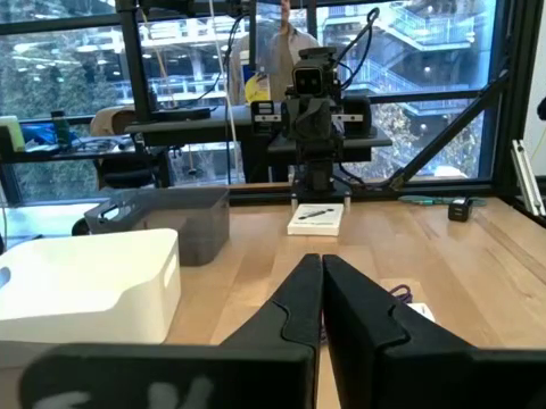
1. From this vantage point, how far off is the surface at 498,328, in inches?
14.0
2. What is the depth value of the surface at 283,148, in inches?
41.6
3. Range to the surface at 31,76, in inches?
131.7
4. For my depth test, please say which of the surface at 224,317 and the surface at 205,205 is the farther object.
surface at 205,205
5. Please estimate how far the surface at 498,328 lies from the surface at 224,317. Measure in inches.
11.1
